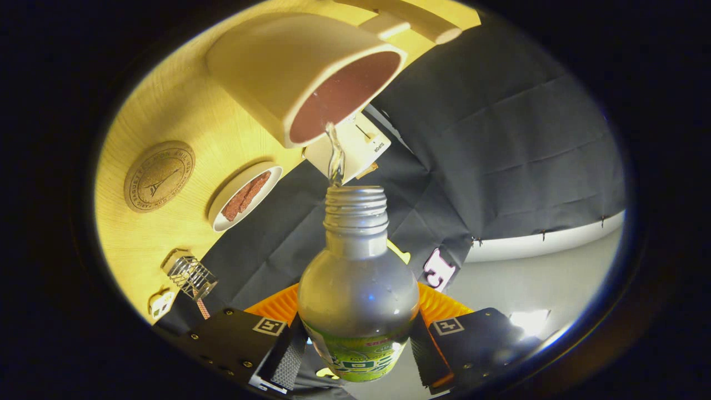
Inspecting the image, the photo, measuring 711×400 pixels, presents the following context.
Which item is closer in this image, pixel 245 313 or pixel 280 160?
pixel 245 313

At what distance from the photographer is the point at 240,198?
0.270 m

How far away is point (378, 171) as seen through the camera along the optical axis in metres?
0.859

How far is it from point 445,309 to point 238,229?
65.0cm

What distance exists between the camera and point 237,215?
31.9 centimetres

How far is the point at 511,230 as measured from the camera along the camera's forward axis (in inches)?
40.30

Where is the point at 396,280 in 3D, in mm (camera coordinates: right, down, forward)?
(17, 39, 77)

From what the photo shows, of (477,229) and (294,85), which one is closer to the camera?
(294,85)

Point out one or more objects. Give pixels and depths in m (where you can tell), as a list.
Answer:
- round cork coaster [160, 176]
- small white dish [244, 195]: 0.280 m
- white box [355, 147]: 0.356 m
- small wire rack [190, 274]
- light floor [527, 283]
- cup [300, 71]

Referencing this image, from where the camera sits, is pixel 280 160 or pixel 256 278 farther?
pixel 256 278

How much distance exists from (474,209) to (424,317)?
1.276 meters

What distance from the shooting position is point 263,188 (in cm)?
35.3

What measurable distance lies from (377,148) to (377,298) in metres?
0.359

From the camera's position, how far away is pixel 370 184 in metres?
0.828

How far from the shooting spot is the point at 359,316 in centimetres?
6.6

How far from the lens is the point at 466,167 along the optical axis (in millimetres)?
884

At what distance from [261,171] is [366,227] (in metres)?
0.249

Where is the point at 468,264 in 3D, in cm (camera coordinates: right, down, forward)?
(147.6, 89.3, 203.6)
